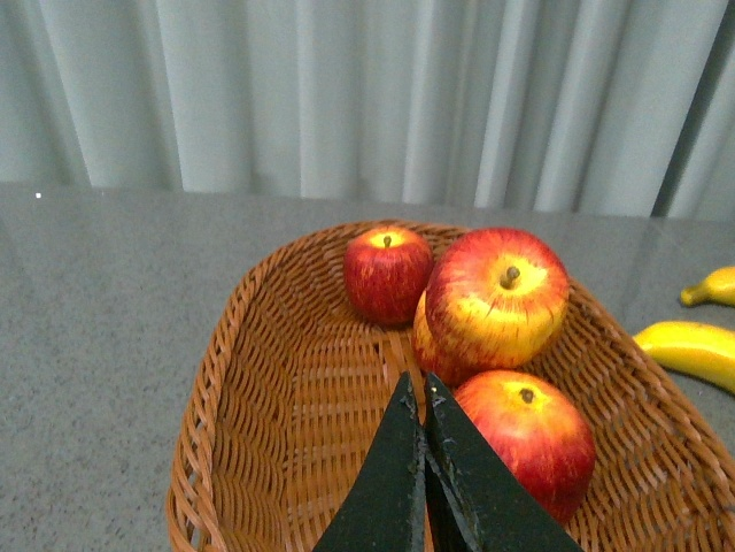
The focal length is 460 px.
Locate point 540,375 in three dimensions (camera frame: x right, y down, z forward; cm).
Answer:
(11.6, 6.2, 30.7)

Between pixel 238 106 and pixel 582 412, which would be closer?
pixel 582 412

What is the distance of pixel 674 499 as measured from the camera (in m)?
0.200

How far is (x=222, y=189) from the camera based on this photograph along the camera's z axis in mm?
640

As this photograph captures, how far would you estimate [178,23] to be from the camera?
524mm

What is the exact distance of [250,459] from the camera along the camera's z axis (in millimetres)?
221

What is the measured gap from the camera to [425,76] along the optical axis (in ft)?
1.790

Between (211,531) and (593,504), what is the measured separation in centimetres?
18.7

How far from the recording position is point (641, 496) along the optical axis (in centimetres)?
21.4

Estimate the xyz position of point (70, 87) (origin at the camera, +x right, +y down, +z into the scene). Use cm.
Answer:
(-37.3, -24.4, 57.0)

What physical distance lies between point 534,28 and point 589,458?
1.650 ft

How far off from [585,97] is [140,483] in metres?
0.595

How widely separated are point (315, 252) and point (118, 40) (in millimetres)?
437

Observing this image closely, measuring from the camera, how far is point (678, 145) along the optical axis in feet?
1.912

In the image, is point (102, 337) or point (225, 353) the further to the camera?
point (102, 337)

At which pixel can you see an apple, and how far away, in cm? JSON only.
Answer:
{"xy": [528, 436], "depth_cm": 19.2}

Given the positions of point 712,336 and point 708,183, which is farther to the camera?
point 708,183

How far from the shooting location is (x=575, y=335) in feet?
0.993
